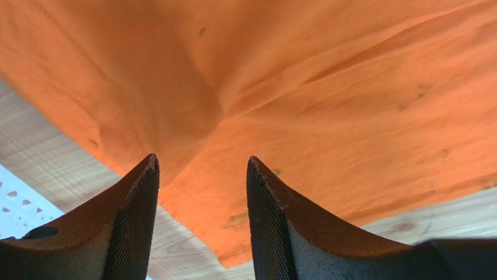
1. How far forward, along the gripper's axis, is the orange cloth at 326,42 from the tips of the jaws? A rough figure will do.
Still 2 in.
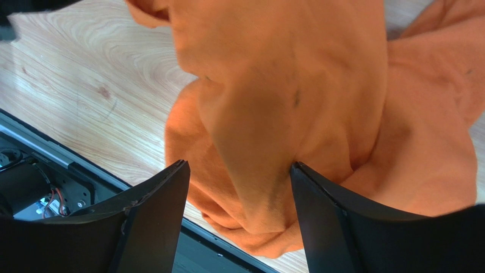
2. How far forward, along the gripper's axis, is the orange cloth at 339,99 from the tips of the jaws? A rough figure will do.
Still 1 in.
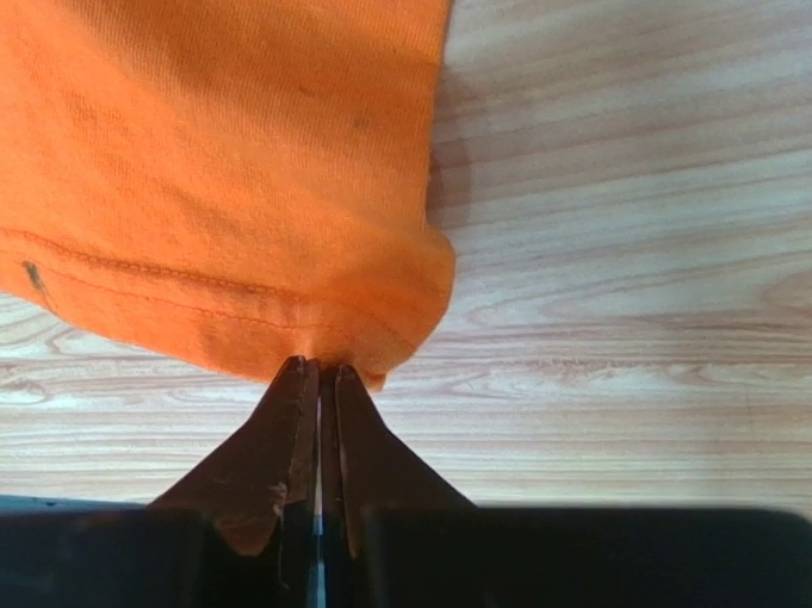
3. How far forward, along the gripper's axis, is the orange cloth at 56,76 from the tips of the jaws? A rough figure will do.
Still 2 in.
